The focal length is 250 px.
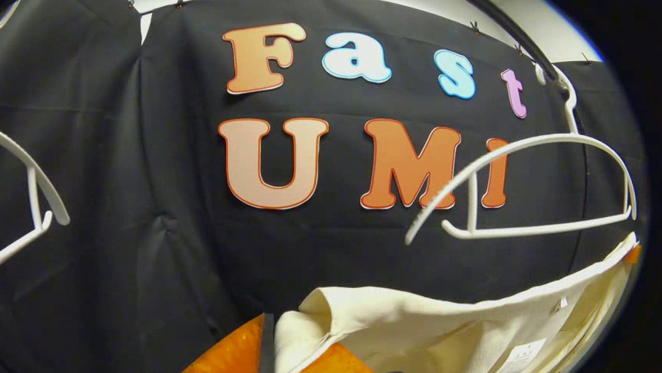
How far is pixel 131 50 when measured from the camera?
1.608 ft

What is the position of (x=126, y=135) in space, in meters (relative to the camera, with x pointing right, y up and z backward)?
(-0.541, 0.173, -0.486)

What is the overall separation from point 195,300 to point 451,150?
107.3 cm

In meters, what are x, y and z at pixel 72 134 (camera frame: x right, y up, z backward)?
(-0.545, 0.149, -0.302)

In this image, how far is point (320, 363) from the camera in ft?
0.261

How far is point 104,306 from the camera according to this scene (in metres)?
0.328

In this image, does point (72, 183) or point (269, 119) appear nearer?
point (72, 183)

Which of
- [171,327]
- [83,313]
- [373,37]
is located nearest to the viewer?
[83,313]

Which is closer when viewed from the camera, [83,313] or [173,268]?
[83,313]

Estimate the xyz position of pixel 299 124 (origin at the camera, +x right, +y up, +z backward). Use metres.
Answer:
(-0.083, 0.199, -0.677)

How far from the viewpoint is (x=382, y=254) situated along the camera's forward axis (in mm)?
778

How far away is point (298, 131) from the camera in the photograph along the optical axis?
679 millimetres

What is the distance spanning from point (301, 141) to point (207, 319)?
32.15 inches

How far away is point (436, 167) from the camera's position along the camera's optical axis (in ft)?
2.514

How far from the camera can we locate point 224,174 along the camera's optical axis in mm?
690

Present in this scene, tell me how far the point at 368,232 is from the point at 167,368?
2.804 feet

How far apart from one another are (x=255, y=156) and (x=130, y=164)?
0.361 meters

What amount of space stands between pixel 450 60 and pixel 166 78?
1.027m

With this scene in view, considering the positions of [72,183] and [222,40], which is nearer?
[72,183]

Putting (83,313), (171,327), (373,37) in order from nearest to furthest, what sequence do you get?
(83,313) < (171,327) < (373,37)

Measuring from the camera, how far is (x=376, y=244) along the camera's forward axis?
0.769 metres

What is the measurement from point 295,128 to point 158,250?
0.573 metres

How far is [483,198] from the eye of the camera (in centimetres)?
79.4
